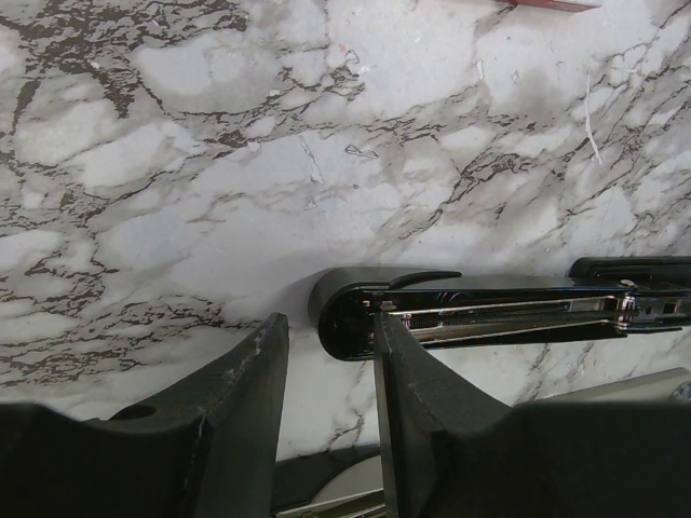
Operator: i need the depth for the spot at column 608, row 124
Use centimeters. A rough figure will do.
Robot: approx. 21 centimetres
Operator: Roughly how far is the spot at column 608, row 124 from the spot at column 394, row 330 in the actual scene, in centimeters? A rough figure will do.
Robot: approx. 15 centimetres
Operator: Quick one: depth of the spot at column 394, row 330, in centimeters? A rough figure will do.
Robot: approx. 12 centimetres
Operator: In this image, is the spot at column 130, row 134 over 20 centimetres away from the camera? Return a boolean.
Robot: false
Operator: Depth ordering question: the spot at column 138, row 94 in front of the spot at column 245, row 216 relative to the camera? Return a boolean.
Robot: true
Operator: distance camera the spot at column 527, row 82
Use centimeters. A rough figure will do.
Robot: approx. 18 centimetres
